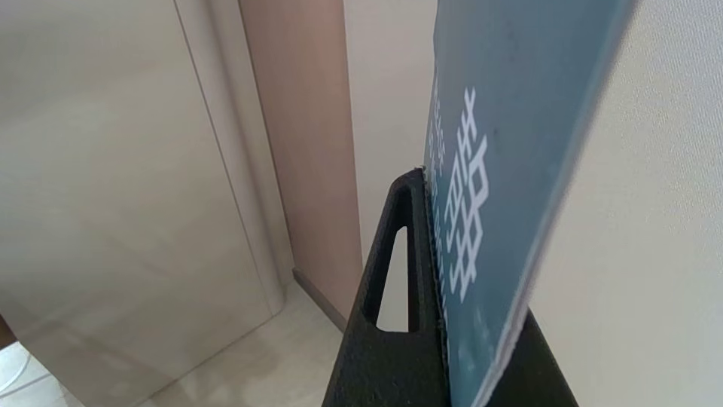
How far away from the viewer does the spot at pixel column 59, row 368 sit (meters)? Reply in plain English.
Looks like 0.837 metres.
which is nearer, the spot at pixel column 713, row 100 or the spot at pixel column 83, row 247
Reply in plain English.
Looks like the spot at pixel column 713, row 100.
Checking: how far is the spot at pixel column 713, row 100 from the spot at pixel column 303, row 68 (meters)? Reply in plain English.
~0.531 metres
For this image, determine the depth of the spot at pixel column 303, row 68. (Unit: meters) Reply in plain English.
The camera is 0.690 metres from the spot at pixel column 303, row 68.
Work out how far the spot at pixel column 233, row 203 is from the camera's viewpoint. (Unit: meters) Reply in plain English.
Approximately 0.928 metres.
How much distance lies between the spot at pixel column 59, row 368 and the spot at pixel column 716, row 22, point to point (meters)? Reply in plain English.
Roughly 0.993 metres.
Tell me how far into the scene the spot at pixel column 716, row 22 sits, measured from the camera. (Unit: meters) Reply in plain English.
The camera is 0.236 metres from the spot at pixel column 716, row 22.
